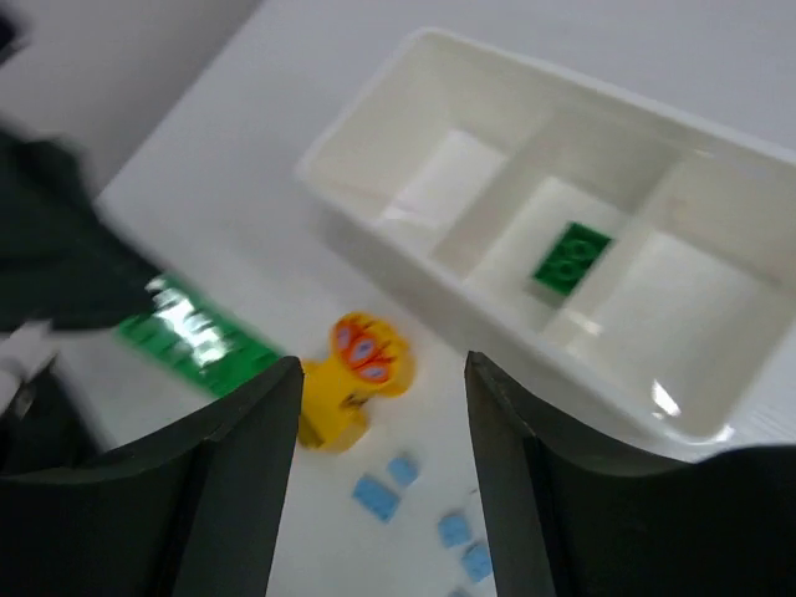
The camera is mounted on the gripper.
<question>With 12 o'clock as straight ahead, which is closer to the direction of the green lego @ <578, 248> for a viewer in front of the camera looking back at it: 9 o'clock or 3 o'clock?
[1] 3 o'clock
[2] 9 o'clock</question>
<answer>[2]</answer>
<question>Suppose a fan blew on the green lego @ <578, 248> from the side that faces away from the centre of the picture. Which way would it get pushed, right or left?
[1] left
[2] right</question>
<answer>[1]</answer>
